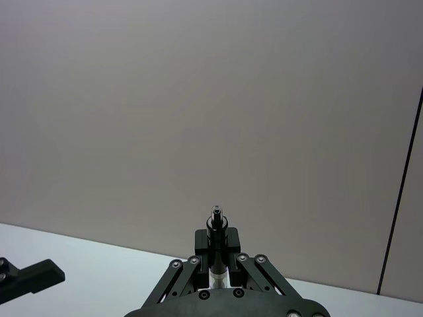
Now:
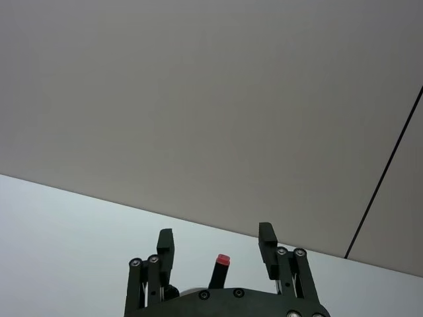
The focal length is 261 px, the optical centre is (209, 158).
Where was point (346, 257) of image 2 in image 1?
[378, 293]
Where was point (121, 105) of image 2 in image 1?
[147, 165]
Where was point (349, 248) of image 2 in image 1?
[379, 284]
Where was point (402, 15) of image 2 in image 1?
[378, 68]
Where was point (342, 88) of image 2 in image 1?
[340, 132]
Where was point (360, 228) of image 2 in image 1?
[387, 262]
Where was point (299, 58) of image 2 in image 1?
[295, 111]
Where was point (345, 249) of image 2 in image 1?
[376, 286]
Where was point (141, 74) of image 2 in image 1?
[162, 138]
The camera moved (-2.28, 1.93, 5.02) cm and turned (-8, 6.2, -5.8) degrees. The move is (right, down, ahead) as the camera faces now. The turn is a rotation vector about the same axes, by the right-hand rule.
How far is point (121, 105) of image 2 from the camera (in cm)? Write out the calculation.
Match in image 1: (147, 165)
Lens distortion: small
With the camera's turn undone = (147, 165) rotated by (8, -6.2, 5.8) degrees = (117, 120)
Parallax in y = 120 - 105 = 15 px
Pixels from centre = 120 - 158 = -38 px
Depth = (focal length * move down - pixels from centre * move ahead) / parallax = (261 * 1.93 - (-38) * 5.02) / 15 = (503.73 - (-190.76)) / 15 = 694.49 / 15 = 46.3 cm
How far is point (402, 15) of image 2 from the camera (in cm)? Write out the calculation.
Match in image 1: (378, 68)
Lens distortion: small
With the camera's turn undone = (378, 68) rotated by (8, -6.2, 5.8) degrees = (358, 49)
Parallax in x = 358 - 402 = -44 px
Pixels from centre = 358 - 209 = 149 px
Depth = (focal length * move right - pixels from centre * move ahead) / parallax = (261 * (-2.28) - 149 * 5.02) / (-44) = (-595.08 - 747.98) / (-44) = -1343.06 / (-44) = 30.5 cm
